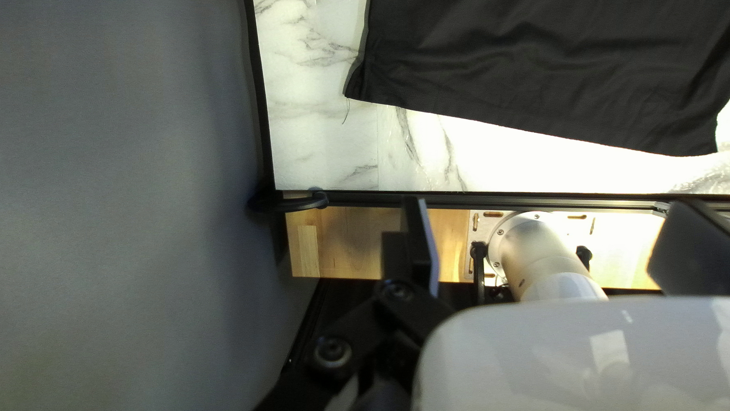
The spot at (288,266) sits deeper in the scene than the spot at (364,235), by 13.2 cm.
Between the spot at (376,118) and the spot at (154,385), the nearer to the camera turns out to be the spot at (154,385).
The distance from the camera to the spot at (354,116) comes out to 57.7 cm.
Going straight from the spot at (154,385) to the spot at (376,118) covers 40.9 cm.
